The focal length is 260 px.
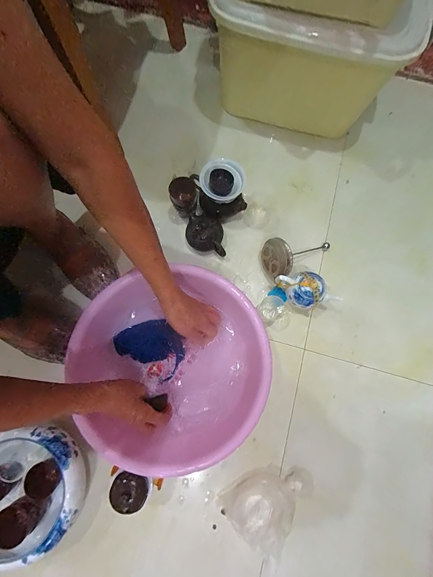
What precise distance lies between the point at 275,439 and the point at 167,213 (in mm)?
535

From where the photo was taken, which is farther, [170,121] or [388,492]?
[170,121]

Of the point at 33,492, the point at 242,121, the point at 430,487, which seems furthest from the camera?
the point at 242,121

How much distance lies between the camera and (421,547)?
0.475 metres

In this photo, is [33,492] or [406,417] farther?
[406,417]

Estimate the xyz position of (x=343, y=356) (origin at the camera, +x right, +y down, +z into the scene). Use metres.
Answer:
(0.268, 0.145, 0.547)

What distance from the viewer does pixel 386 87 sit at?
2.347ft

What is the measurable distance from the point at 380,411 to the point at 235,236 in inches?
18.52

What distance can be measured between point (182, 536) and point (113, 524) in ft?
0.415

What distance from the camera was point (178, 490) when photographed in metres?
0.491

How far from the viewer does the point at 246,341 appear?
0.508 m

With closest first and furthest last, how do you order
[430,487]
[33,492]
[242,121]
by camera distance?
[33,492]
[430,487]
[242,121]

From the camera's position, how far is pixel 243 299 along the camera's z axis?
465 mm

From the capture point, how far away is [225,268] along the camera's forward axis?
0.581 m

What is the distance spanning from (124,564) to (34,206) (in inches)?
26.45

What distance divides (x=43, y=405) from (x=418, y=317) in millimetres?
701

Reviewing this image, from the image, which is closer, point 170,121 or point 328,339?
point 328,339

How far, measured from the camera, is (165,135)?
70.6 centimetres

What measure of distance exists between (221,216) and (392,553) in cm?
72.5

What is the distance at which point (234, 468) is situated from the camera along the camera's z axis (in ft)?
1.635

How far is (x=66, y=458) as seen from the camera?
436mm

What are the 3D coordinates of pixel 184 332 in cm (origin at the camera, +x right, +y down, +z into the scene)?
(-5.4, 7.4, 43.5)

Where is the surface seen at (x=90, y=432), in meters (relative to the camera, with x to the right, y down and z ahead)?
(-0.202, 0.230, 0.413)
